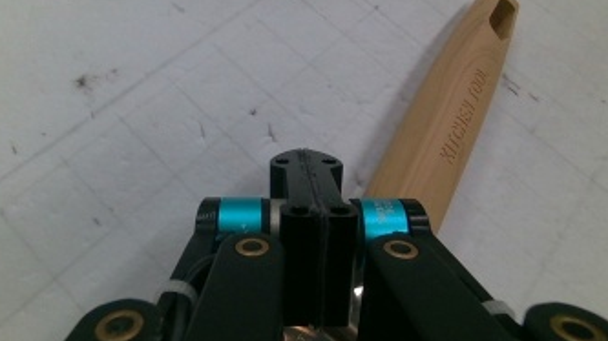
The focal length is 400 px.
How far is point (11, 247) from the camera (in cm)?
9.8
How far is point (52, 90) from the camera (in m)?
0.117
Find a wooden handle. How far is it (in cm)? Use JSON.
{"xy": [422, 165], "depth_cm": 10.5}
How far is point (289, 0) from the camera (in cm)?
14.4
